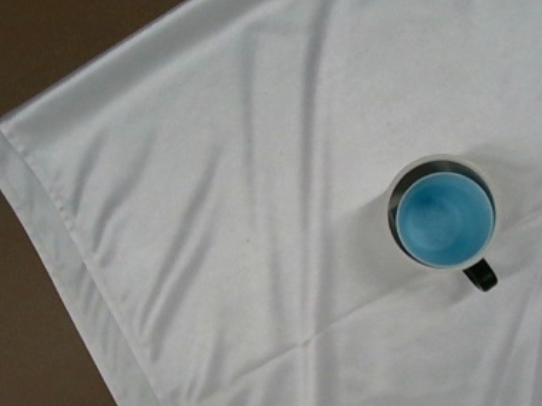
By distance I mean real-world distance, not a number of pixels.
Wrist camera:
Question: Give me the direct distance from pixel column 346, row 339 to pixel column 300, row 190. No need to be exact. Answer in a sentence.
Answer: The distance of pixel column 346, row 339 from pixel column 300, row 190 is about 15 centimetres.

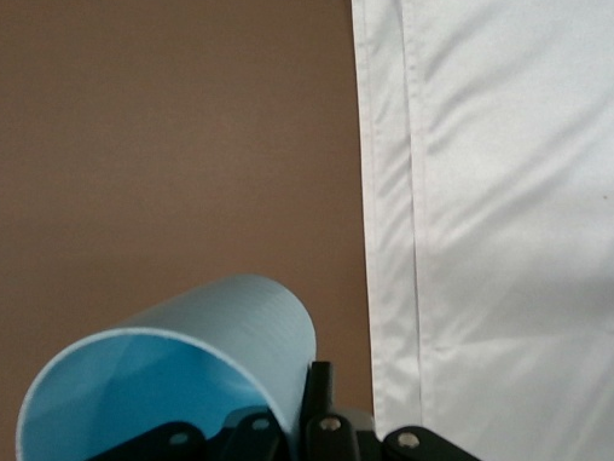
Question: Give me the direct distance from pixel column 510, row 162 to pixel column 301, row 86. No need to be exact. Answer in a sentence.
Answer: The distance of pixel column 510, row 162 from pixel column 301, row 86 is about 19 centimetres.

